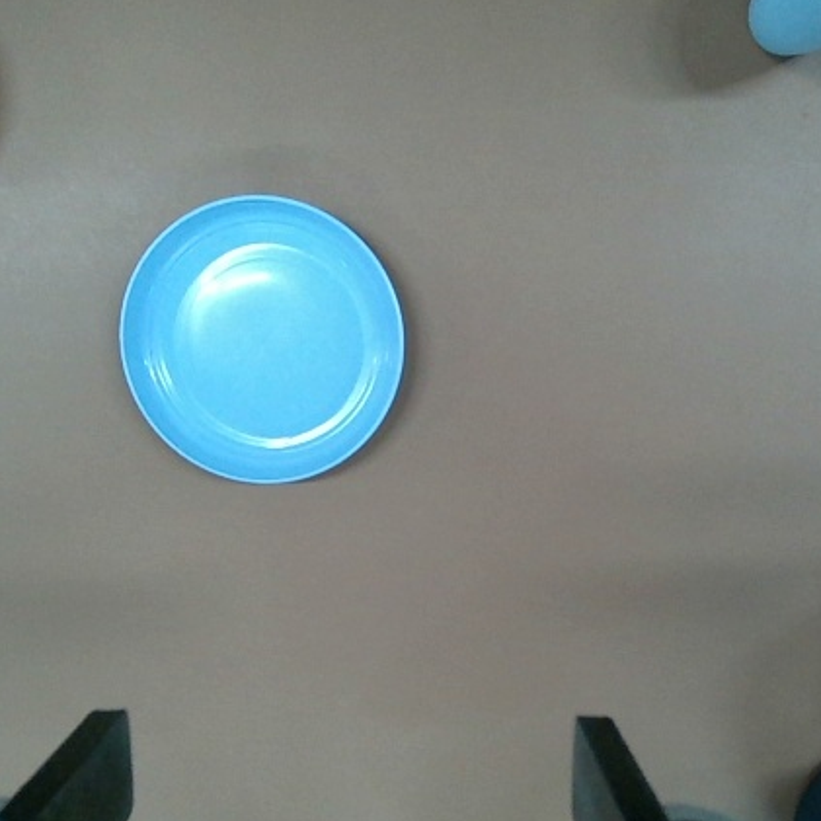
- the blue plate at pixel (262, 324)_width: 19.9 cm
